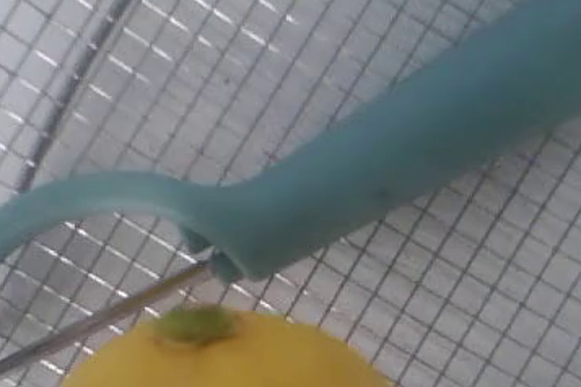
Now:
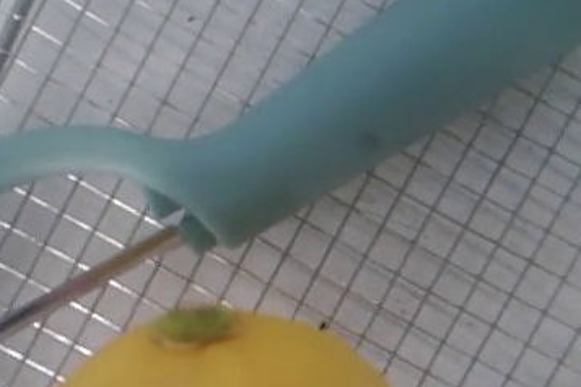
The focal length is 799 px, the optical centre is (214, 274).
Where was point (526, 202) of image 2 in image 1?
[520, 252]
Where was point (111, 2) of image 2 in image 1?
[158, 66]
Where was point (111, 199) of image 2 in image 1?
[149, 234]
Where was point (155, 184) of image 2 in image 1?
[189, 223]
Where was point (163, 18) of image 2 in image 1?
[203, 81]
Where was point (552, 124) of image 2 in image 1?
[545, 185]
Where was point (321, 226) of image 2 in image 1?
[335, 266]
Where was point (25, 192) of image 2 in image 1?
[73, 226]
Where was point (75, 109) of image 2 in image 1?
[122, 156]
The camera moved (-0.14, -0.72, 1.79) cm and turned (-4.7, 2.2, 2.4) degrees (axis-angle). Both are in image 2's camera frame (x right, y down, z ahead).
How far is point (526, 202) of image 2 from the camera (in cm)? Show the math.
Same point in image 1: (520, 252)
Lens distortion: small
Without the rotation = (520, 252) rotated by (4.7, -2.2, -2.4) degrees = (485, 175)
Disparity in x = 485 - 526 = -41 px
Pixels from centre = 485 - 214 = 271 px
Depth = (focal length * move right - pixels from centre * move ahead) / disparity = (799 * (-0.14) - 271 * 1.79) / (-41) = (-111.86 - 485.09) / (-41) = -596.95 / (-41) = 14.6 cm
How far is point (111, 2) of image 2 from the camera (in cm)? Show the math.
Same point in image 1: (158, 66)
Lens distortion: small
Without the rotation = (158, 66) rotated by (4.7, -2.2, -2.4) degrees = (115, -3)
Disparity in y = -3 - 2 = -5 px, too small to triangulate
Depth: about 14.9 cm
